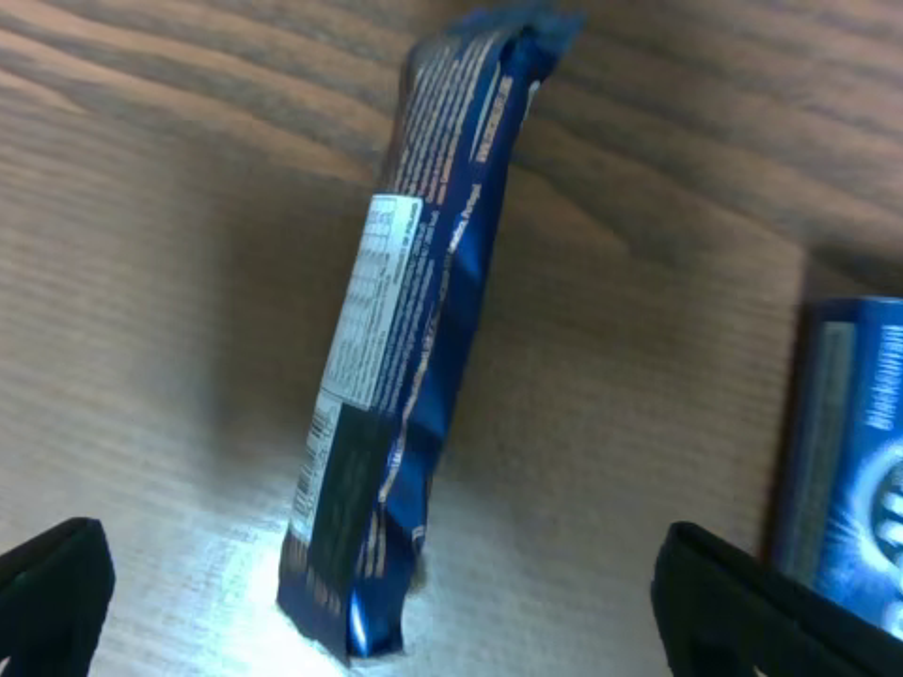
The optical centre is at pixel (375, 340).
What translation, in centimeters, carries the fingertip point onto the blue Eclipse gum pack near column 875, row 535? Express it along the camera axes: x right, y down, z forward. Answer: (10.0, 0.5, 2.5)
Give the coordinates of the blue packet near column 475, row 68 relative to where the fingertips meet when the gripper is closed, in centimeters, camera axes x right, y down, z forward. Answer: (2.0, -8.7, 2.4)
